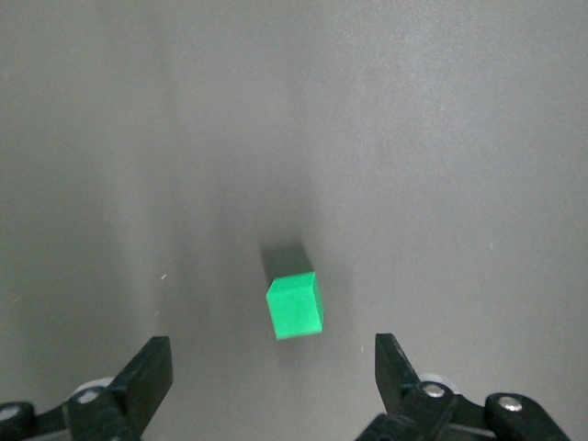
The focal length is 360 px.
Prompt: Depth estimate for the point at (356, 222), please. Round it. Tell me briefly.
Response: Roughly 11 inches.

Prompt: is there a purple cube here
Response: no

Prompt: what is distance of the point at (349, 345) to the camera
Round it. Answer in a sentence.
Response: The point at (349, 345) sits about 12 inches away.

